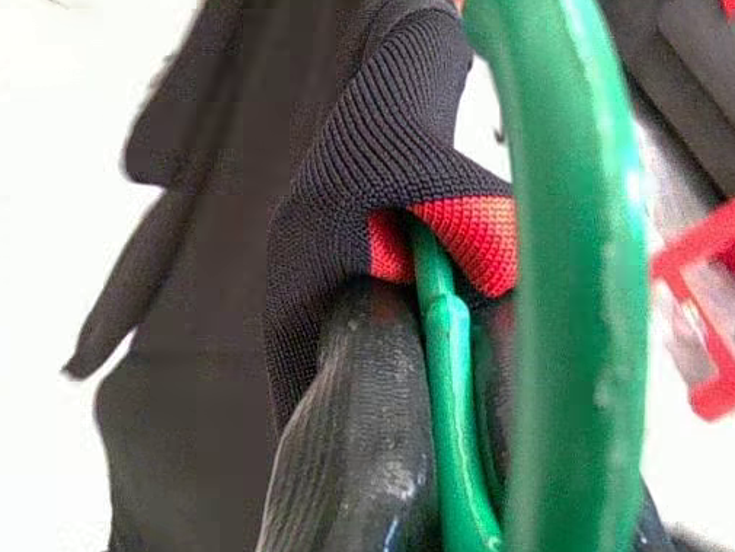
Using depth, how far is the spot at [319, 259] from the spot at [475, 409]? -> 1.1 in
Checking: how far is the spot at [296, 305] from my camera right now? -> 3.3 in
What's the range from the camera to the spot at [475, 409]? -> 2.4 in
